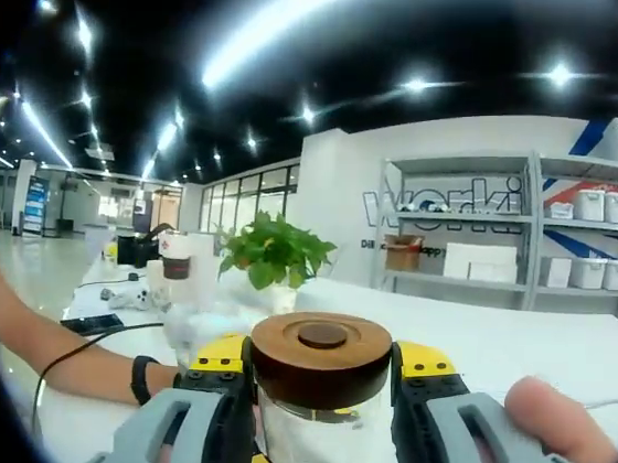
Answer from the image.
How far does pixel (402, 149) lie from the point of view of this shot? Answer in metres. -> 2.696m
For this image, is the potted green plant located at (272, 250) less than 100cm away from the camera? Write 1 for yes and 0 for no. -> 1
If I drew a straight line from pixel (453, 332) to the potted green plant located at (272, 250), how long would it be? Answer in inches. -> 22.7in
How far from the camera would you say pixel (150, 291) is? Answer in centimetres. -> 51.1cm
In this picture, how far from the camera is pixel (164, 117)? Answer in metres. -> 2.989m
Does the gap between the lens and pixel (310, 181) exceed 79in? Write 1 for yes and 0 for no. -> 1
